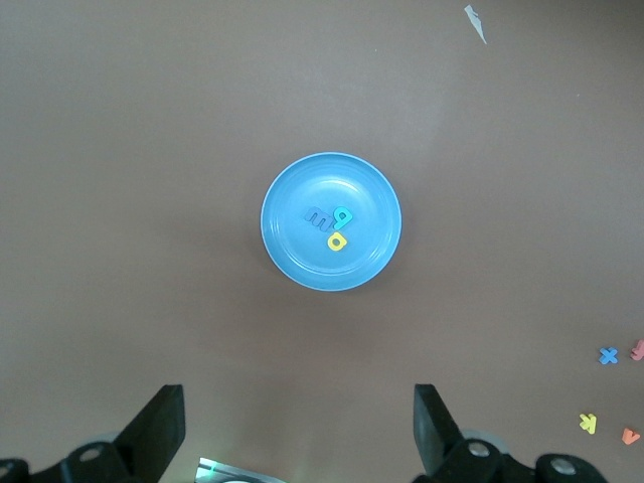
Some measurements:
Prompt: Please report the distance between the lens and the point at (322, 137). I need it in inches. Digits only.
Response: 21.6

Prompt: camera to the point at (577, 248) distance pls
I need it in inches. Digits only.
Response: 22.7

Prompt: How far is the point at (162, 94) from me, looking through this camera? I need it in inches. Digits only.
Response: 21.2

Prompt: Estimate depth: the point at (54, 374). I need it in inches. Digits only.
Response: 24.9

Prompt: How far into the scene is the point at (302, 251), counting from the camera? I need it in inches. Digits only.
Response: 22.5

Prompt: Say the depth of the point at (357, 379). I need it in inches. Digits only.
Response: 24.6

